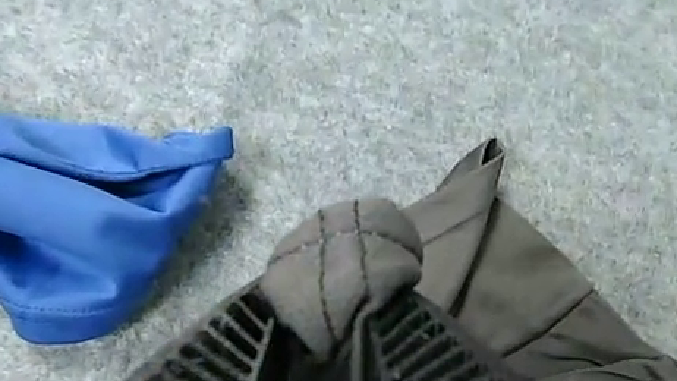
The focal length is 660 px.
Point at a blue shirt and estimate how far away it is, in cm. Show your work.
Pixel: (50, 219)
Edge pixels: (38, 343), (68, 123)
Size in the image = sqrt((68 - 38)^2 + (343 - 123)^2) = 222 px
Physical size ≈ 8.6 cm
Distance = focal length * physical size / size in the image = 660 * 8.6 / 222 = 25.6 cm
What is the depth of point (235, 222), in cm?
29.1
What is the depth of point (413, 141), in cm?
31.2
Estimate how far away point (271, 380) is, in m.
0.11
